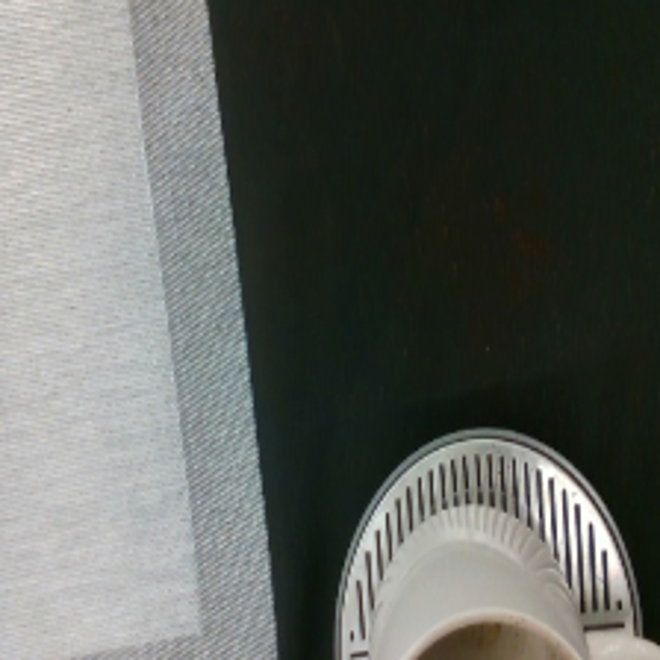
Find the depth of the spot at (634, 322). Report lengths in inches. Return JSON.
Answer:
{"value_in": 14.4}
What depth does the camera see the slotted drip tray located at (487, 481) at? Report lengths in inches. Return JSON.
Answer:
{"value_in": 13.8}
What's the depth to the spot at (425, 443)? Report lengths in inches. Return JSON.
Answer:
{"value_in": 14.9}
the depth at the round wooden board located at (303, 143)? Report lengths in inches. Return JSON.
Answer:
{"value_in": null}
